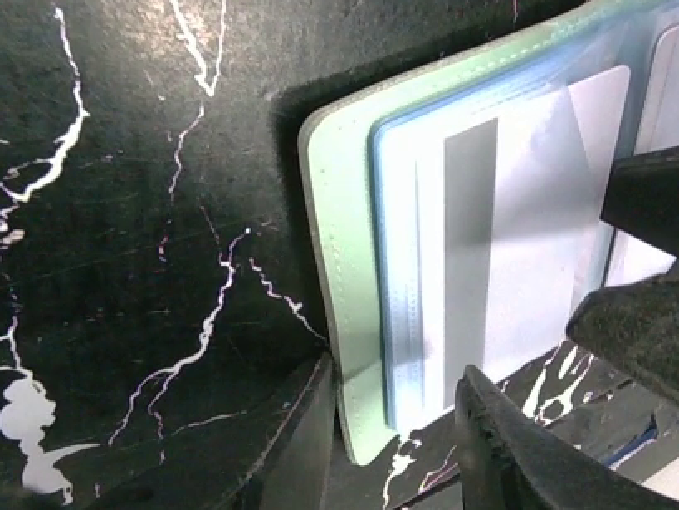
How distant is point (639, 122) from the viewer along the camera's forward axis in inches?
6.12

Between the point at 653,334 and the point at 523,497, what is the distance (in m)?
0.06

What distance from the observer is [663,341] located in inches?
4.37

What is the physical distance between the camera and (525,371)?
8.47 inches

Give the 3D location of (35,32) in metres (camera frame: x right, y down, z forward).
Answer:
(-0.037, -0.027, 0.084)

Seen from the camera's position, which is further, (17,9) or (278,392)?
(278,392)

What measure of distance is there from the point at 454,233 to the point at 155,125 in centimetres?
6.5

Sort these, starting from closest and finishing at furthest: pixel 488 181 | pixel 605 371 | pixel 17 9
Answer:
1. pixel 17 9
2. pixel 488 181
3. pixel 605 371

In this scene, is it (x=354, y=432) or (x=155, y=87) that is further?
(x=354, y=432)

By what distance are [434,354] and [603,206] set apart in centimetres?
5.8

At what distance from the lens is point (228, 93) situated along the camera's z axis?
0.10m

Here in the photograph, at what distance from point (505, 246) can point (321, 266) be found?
0.05 m

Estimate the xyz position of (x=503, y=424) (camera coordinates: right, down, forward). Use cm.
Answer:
(2.5, 2.6, 9.8)

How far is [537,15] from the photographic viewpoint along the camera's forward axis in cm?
13.1

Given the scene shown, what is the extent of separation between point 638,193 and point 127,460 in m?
0.13

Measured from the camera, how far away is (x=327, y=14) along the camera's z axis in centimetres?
10.5

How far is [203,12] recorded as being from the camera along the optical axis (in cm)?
9.4

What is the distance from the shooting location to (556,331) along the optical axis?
0.18m

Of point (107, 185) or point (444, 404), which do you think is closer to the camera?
point (107, 185)

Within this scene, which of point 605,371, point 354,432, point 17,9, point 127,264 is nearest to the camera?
point 17,9

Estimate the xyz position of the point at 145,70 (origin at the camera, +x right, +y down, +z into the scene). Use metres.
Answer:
(-0.026, -0.025, 0.093)

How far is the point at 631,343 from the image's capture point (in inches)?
4.49

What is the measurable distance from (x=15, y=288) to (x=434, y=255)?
0.08 meters
